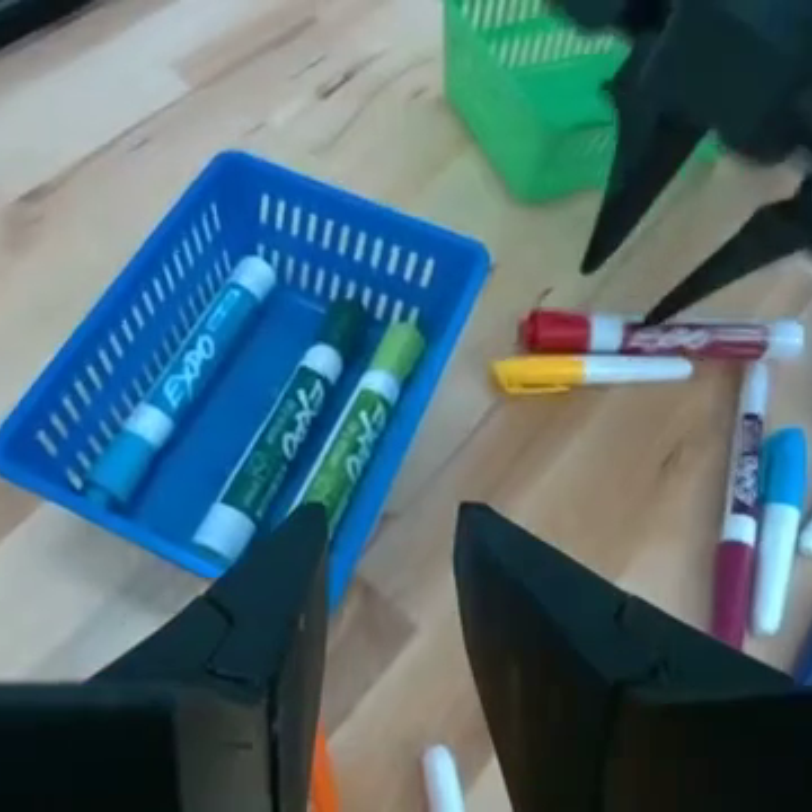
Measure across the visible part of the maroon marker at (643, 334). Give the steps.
Real size ≈ 12.5 cm
Endpoints: (521, 330), (803, 340)
Size in pixels = sqrt((803 - 521)^2 + (340 - 330)^2) = 282 px
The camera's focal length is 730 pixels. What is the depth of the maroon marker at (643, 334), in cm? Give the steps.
Distance = focal length * real size / size in pixels = 730 * 12.5 / 282 = 32.4 cm
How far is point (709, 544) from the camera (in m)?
0.279
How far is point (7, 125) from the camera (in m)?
0.364
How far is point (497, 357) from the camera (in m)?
0.315
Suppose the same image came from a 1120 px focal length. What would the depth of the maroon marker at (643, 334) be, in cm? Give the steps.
Distance = focal length * real size / size in pixels = 1120 * 12.5 / 282 = 49.6 cm
